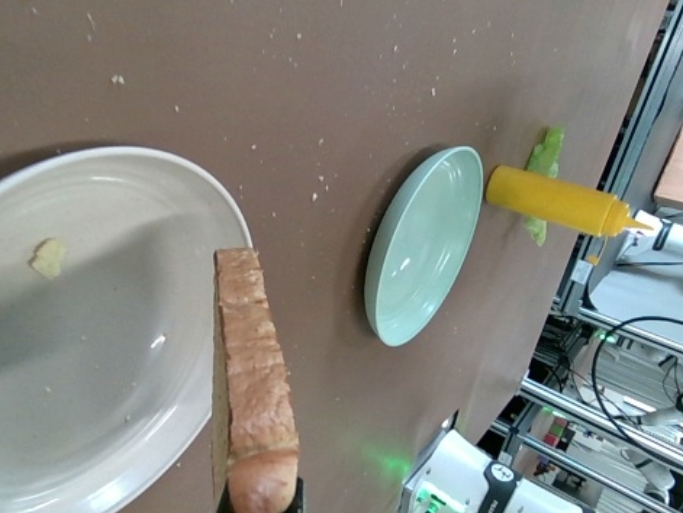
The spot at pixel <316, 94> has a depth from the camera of 35.8 cm.
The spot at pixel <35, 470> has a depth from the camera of 25.2 cm.
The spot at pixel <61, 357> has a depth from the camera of 24.5 cm.
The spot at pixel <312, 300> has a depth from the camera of 44.4 cm.
